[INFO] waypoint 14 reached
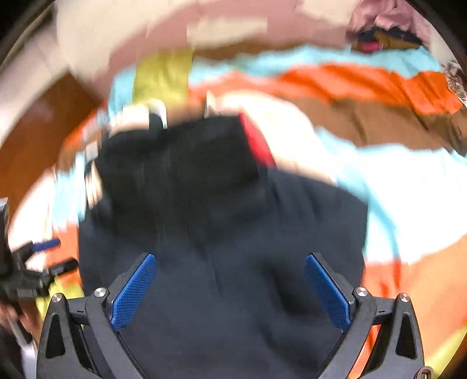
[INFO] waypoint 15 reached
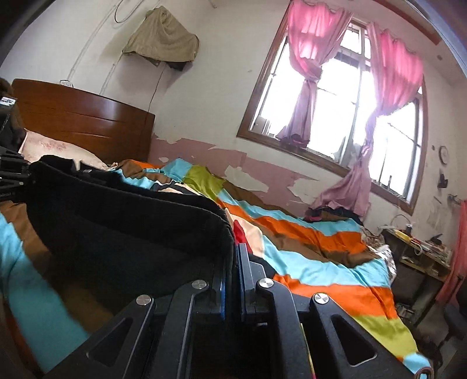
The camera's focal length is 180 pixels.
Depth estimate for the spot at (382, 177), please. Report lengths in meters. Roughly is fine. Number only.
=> 1.13
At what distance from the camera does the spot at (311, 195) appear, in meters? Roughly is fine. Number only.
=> 1.27
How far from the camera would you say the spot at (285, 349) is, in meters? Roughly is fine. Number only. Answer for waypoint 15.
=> 0.04
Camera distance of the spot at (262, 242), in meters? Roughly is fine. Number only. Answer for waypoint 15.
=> 0.72
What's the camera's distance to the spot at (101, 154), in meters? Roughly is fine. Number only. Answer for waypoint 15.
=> 1.07
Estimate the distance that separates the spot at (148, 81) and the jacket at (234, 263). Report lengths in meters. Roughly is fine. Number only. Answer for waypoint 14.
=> 0.70
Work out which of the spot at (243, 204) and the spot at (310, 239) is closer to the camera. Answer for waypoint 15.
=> spot at (310, 239)
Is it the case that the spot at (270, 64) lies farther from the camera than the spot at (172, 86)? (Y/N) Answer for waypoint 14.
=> N
